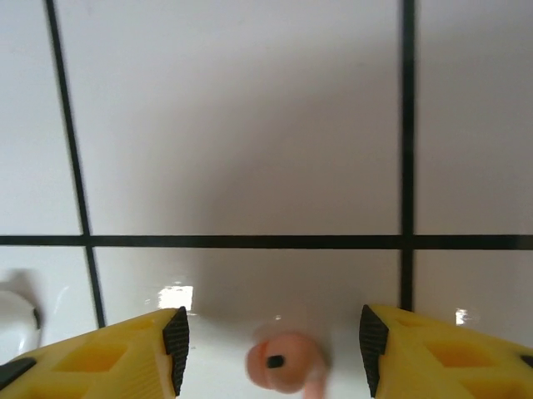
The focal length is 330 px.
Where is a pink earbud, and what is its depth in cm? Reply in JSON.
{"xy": [286, 363], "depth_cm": 8.9}
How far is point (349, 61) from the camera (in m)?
0.08
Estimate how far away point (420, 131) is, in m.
0.08
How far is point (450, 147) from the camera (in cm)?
8.0
